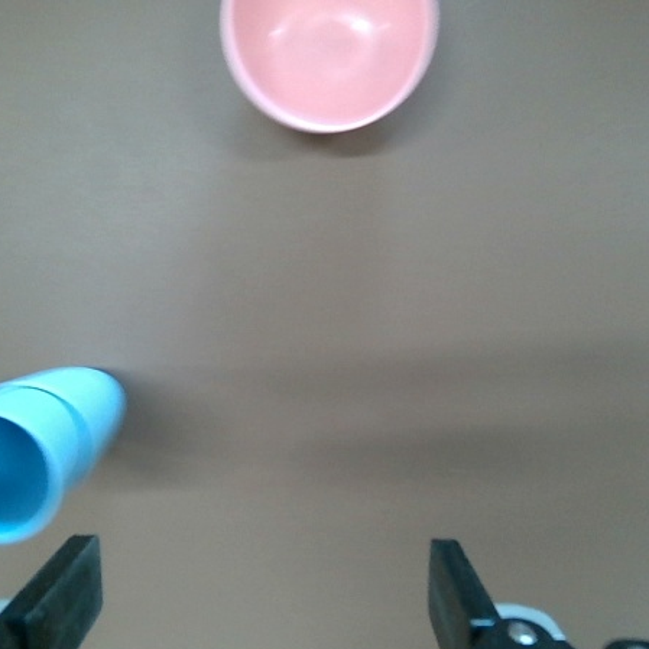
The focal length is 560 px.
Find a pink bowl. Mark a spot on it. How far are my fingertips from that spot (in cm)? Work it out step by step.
Where the fingertips would meet: at (270, 552), depth ~ 16.4 cm
Pink bowl: at (331, 58), depth ~ 40.0 cm
Ahead = object depth - fingertip depth = 40.0 - 16.4 = 23.6 cm
Right of the fingertips ~ 2.8 cm
Down from the fingertips ~ -26.9 cm
Distance = sqrt(ahead**2 + right**2 + down**2) = sqrt(23.6**2 + 2.8**2 + (-26.9)**2) = 35.9 cm
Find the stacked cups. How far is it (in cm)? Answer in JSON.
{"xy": [7, 448], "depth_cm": 37.0}
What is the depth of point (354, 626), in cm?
48.9
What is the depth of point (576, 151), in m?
0.424
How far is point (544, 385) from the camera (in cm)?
45.4
